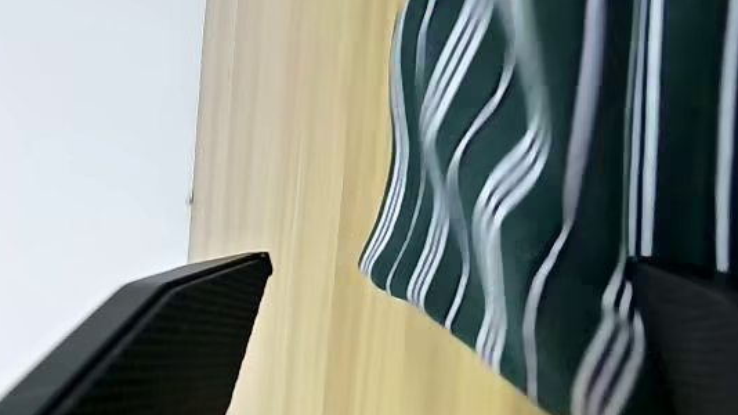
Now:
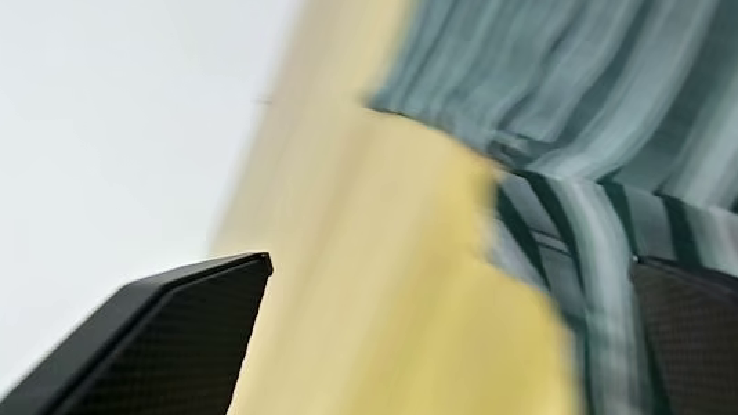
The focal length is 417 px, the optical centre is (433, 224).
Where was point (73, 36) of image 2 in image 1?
out of view
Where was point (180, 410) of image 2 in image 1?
on the gripper
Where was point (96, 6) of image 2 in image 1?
out of view
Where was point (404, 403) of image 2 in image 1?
out of view
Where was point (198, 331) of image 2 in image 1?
on the gripper
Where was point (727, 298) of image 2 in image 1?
on the gripper
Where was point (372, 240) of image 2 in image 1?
out of view
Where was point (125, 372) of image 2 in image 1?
on the gripper
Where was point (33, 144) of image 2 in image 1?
out of view
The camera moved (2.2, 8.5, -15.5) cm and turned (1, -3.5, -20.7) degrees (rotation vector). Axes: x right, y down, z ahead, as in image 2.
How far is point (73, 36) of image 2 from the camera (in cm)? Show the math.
Match in image 1: out of view, so can't triangulate
Depth ~ 55.9 cm
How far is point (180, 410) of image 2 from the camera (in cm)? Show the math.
Match in image 1: it moves with the camera, so can't triangulate
Depth ~ 6.6 cm
